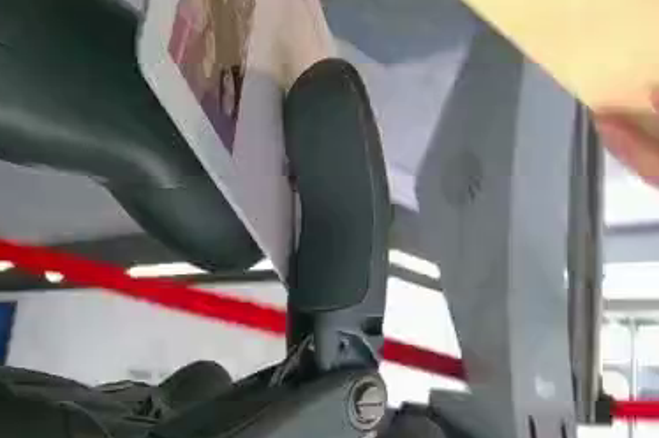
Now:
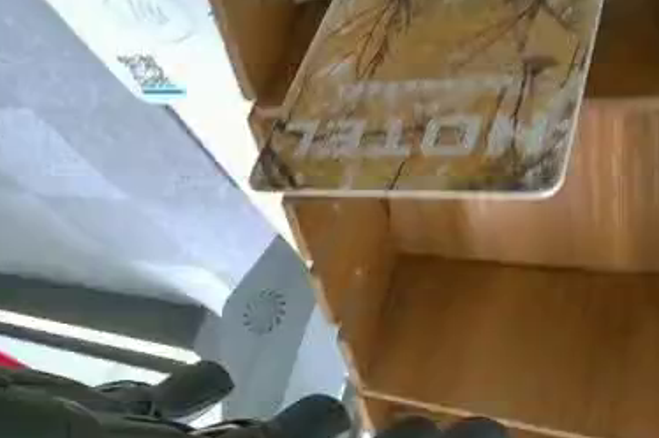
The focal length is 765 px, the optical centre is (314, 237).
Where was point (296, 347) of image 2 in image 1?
[507, 205]
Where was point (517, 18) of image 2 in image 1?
out of view
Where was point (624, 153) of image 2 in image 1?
out of view
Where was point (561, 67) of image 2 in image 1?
out of view
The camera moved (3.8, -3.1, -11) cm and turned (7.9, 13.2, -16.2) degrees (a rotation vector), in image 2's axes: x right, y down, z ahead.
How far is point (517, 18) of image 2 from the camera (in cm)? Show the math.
Match in image 1: out of view, so can't triangulate
Depth ≈ 12.8 cm
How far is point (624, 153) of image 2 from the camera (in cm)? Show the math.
Match in image 1: out of view, so can't triangulate
Depth ≈ 20.3 cm
